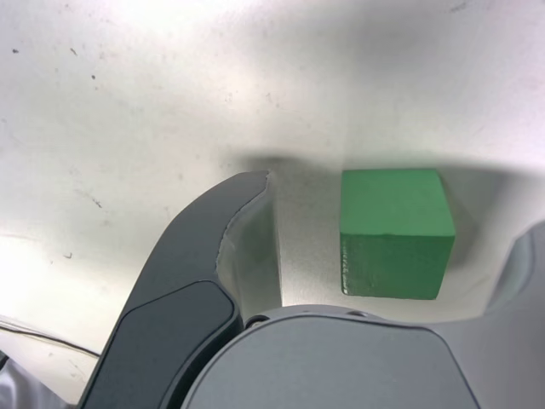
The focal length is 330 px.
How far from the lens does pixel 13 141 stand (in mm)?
174

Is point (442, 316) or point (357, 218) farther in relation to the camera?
point (442, 316)

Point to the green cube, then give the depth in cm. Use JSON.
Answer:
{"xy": [396, 231], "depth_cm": 12.0}

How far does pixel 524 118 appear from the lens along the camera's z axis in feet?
0.394

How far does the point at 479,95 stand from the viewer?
117 millimetres

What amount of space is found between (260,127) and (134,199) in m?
0.091

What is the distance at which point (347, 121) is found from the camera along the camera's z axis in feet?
0.437

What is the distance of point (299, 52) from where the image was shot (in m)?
0.119

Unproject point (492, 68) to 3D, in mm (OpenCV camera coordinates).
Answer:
(75, -46, 111)

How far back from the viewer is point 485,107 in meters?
0.120

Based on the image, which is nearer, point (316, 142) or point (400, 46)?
point (400, 46)

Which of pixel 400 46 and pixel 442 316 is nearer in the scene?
pixel 400 46

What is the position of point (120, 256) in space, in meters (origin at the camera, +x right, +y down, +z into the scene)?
(-0.104, 0.036, 0.230)

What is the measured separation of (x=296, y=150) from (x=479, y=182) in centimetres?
7.9

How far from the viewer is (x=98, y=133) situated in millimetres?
160

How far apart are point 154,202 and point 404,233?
0.133m

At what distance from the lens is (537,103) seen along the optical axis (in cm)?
11.6

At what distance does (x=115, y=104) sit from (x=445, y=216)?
14.4cm
